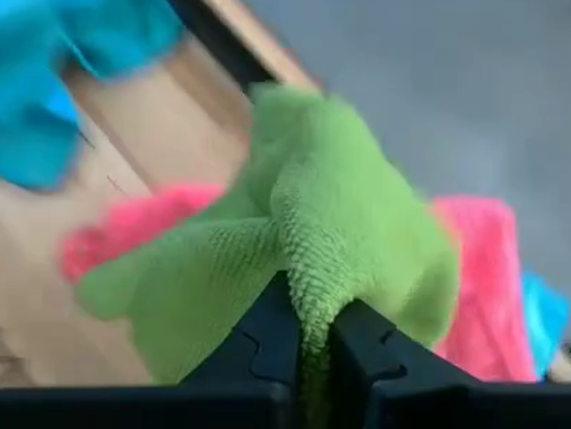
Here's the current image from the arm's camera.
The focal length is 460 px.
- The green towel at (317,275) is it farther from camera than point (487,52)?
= nope
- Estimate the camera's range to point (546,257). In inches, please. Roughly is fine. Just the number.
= 49
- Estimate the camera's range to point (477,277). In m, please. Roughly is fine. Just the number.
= 0.27
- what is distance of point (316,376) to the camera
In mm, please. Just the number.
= 79
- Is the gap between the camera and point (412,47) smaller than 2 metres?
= yep
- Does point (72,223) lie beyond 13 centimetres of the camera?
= yep
